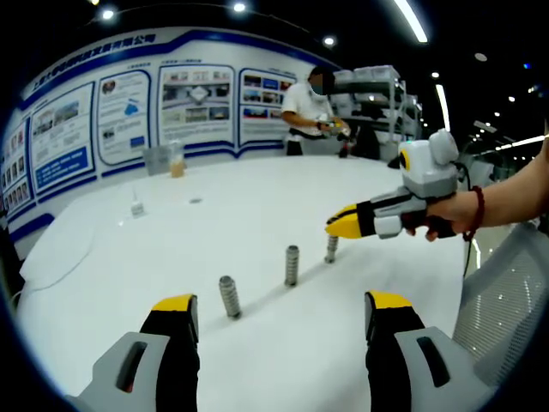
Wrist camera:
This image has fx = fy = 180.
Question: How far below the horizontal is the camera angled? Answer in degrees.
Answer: 23

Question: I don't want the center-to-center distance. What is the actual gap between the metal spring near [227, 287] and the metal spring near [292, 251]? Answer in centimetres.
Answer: 6.7

